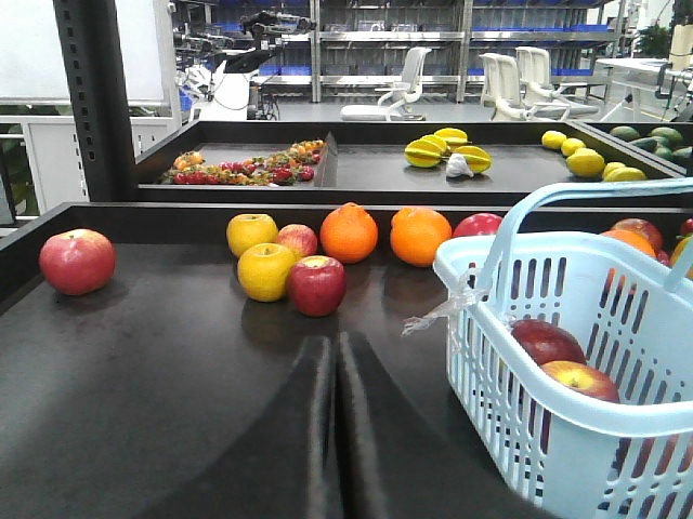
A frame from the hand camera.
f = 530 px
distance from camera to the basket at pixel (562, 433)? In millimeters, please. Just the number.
339
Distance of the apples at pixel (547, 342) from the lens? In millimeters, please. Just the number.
514
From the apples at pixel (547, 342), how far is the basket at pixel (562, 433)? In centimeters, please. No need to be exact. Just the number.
19
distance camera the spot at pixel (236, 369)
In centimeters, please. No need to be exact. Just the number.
58
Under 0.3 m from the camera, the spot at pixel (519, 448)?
no
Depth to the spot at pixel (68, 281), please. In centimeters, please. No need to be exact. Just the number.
70
